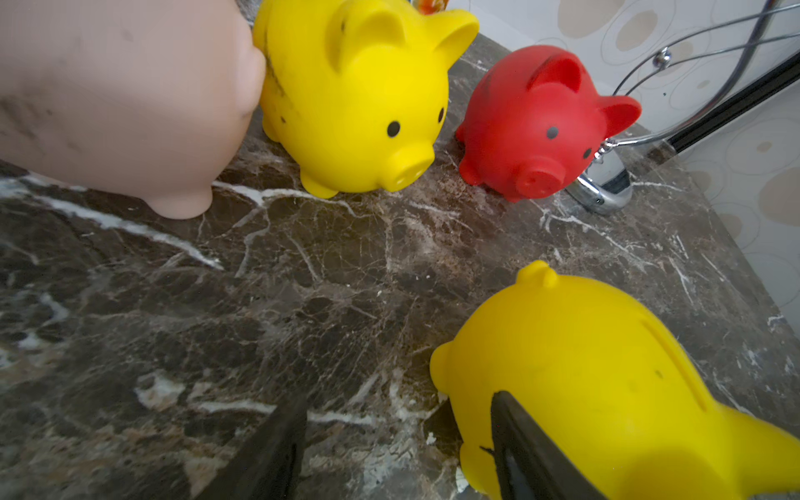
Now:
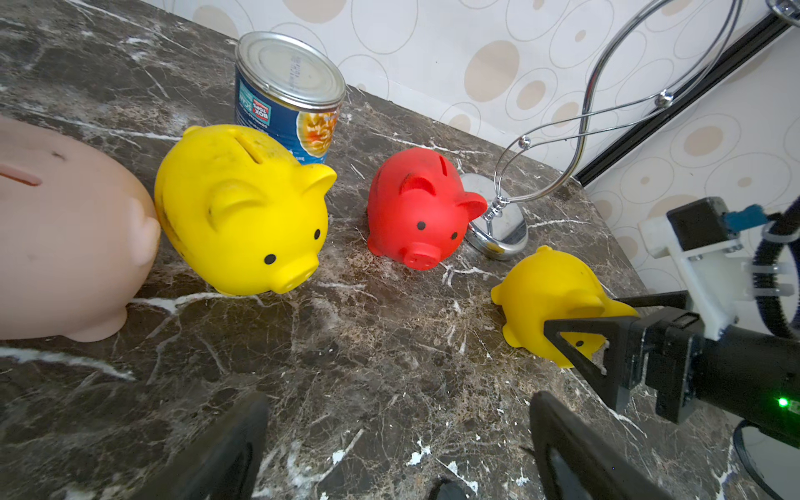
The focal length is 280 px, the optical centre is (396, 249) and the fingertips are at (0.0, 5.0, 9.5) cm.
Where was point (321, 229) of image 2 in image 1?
[444, 110]
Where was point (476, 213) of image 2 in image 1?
[617, 126]
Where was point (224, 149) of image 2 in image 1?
out of view
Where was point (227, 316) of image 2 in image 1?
[317, 220]
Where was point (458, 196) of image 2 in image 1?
[600, 99]
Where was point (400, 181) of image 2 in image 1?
[530, 72]
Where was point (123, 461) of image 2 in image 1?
[213, 356]
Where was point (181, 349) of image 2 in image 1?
[270, 246]
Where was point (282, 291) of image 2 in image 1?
[386, 192]
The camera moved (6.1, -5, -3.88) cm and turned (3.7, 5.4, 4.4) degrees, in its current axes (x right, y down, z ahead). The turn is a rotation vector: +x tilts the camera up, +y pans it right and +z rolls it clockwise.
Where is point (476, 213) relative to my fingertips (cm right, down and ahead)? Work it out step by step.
Same point in image 1: (617, 126)
Lens distortion: small
Corrected for the turn = (617, 126) rotated by (-3.7, -5.4, -4.4) degrees = (564, 140)
Disparity in x = 564 - 476 = 88 px
Pixels from centre = 564 - 396 = 168 px
Depth = (focal length × move right - pixels from centre × move ahead) / disparity = (280 × 6.1 - 168 × (-3.88)) / 88 = (1708 - (-651.84)) / 88 = 2359.84 / 88 = 26.8 cm
Right of the camera ≈ 7.7 cm
Down from the camera ≈ -3.2 cm
Offset = (right, down, depth) - fingertips = (7.7, -3.2, 26.8) - (0.0, 5.0, 9.5) = (7.7, -8.2, 17.3) cm
Between the fingers? no
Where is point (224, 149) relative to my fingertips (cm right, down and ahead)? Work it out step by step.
Same point in image 1: out of view, so can't triangulate
Depth ≈ 17.0 cm
Right of the camera ≈ -10.4 cm
Down from the camera ≈ -5.7 cm
Offset = (right, down, depth) - fingertips = (-10.4, -5.7, 17.0) - (0.0, 5.0, 9.5) = (-10.4, -10.7, 7.5) cm
Between the fingers? no
